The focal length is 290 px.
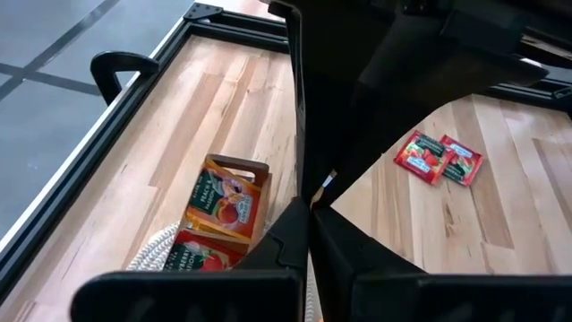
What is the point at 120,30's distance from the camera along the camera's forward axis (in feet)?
6.39

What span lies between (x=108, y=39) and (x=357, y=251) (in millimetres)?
2307

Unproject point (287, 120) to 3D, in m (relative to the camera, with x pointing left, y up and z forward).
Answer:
(-0.003, 0.062, 0.450)

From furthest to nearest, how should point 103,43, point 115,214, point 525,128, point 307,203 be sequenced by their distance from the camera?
point 103,43, point 525,128, point 115,214, point 307,203

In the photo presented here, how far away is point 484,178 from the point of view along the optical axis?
1.385ft

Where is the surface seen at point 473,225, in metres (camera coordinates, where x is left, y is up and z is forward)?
(-0.245, -0.084, 0.375)

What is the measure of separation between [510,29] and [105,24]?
246.1 cm

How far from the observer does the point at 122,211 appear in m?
0.34

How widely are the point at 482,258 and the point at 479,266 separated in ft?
0.04

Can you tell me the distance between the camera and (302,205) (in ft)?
0.32

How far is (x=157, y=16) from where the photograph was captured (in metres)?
2.09

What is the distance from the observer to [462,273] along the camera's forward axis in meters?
0.34

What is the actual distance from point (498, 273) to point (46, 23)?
2618mm

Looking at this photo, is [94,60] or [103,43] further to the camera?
[103,43]

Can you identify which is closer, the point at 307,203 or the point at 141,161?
the point at 307,203

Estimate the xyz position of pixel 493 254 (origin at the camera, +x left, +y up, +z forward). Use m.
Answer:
(-0.258, -0.116, 0.354)

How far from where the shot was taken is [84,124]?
4.750 ft

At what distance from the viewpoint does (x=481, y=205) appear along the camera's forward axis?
0.39 m

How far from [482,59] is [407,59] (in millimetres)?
17

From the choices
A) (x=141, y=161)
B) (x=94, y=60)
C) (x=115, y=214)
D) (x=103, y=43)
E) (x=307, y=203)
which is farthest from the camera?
(x=103, y=43)

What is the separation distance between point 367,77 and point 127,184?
357mm

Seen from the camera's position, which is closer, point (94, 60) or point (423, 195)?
point (423, 195)

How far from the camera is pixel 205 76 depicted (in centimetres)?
48.9
